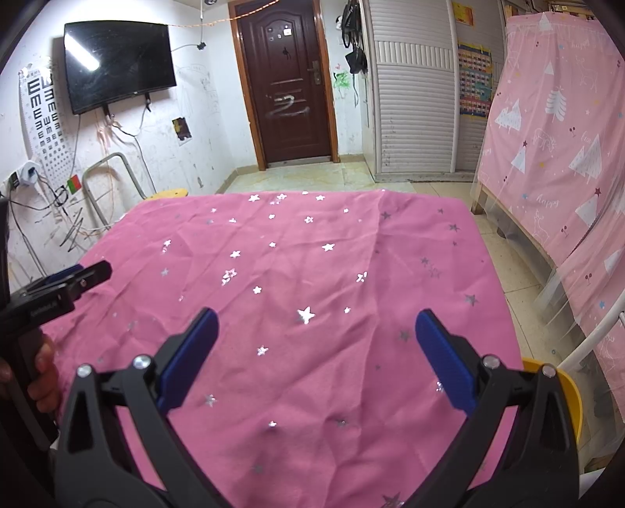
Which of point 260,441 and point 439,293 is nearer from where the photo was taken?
point 260,441

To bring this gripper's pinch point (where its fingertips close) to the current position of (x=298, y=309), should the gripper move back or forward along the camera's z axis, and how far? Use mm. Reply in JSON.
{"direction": "forward", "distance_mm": 45}

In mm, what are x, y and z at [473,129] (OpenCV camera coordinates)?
(1404, -1046, 1637)

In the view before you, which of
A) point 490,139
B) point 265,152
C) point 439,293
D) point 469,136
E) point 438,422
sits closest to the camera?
point 438,422

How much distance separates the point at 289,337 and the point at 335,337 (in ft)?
0.10

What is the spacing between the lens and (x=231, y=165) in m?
2.50

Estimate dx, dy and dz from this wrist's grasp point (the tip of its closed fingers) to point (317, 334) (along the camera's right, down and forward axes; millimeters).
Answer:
(-1, 23, 25)

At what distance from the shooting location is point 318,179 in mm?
2220

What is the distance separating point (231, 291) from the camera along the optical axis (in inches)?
7.64

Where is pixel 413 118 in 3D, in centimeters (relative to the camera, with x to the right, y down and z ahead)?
(78.0, -102.8, 163.5)

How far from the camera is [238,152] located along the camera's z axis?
2466 millimetres

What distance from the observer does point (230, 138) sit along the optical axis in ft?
7.72

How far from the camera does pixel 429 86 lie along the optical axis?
4.727ft

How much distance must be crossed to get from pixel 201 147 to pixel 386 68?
1.68m

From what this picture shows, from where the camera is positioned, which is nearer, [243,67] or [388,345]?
[388,345]

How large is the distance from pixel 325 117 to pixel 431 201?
2.39m

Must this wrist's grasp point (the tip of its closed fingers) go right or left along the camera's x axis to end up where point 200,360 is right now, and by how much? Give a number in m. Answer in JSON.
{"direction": "left", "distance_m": 0.050}

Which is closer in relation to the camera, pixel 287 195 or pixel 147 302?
pixel 147 302

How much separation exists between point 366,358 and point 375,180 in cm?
205.4

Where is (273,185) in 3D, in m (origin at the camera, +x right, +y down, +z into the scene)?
(-0.414, -0.581, 2.236)

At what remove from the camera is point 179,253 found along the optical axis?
24.5 centimetres

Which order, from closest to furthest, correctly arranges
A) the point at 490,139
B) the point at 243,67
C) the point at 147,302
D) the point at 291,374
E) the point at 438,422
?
1. the point at 438,422
2. the point at 291,374
3. the point at 147,302
4. the point at 490,139
5. the point at 243,67

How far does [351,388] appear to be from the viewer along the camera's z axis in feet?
0.40

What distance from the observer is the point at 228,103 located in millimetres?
2102

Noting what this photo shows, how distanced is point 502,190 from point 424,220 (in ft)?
4.46

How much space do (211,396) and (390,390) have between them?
110mm

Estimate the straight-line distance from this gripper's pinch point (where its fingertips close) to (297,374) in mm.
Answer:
45
